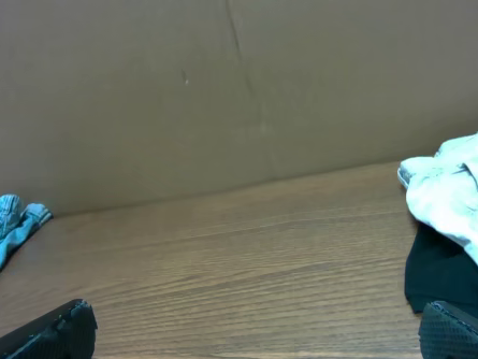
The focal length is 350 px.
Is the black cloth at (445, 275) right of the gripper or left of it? Right
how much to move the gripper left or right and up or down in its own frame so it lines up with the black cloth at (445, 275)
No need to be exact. Right by 7 inches, down by 5 inches
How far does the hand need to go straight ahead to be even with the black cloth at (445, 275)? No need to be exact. 7 inches
